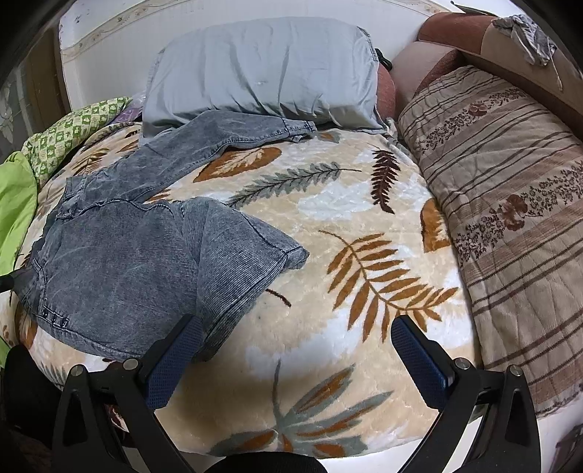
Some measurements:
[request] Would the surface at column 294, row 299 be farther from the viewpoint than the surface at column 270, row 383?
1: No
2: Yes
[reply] 2: Yes
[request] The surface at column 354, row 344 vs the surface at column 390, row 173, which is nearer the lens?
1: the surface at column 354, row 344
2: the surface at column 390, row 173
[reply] 1: the surface at column 354, row 344
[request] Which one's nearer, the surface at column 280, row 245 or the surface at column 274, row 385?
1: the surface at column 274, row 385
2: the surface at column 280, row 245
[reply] 1: the surface at column 274, row 385
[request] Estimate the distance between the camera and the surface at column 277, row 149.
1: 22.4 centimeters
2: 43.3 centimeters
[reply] 2: 43.3 centimeters
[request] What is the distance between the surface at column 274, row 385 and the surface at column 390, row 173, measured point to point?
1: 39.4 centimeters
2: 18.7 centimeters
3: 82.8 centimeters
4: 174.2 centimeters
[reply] 1: 39.4 centimeters
